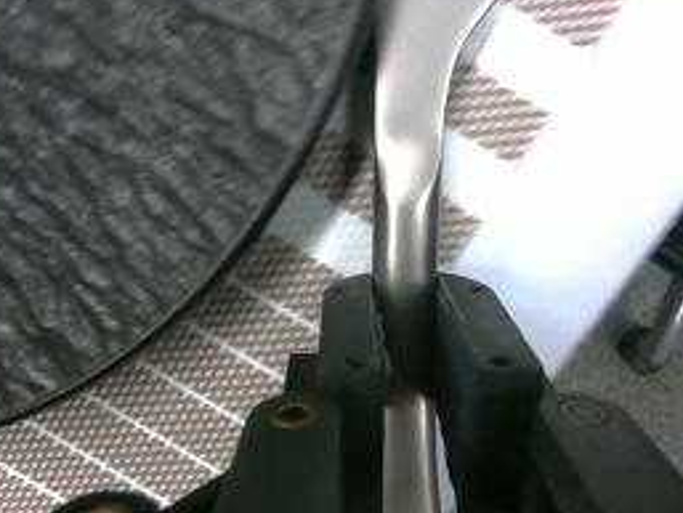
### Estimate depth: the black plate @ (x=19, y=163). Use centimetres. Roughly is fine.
~10 cm

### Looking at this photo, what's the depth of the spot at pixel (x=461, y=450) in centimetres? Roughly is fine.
~8 cm

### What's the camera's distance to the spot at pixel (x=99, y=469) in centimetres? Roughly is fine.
~12 cm

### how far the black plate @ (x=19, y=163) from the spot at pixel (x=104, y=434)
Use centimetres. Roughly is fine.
~6 cm

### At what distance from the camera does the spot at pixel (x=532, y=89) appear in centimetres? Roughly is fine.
~10 cm

